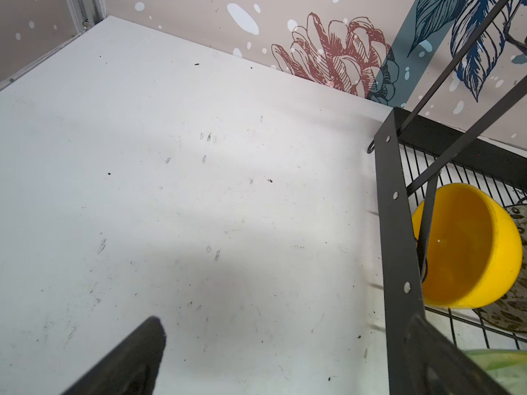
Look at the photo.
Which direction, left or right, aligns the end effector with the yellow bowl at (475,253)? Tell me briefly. Should be right.
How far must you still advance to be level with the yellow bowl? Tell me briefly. Around 4.5 in forward.
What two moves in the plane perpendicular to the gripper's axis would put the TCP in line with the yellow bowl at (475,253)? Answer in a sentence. Go 7.1 in right and 2.7 in down.
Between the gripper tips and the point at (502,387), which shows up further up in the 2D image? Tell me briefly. In the 2D image, the gripper tips appear further up.
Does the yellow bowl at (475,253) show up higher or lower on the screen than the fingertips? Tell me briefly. In the image, the yellow bowl at (475,253) appears higher than the fingertips.
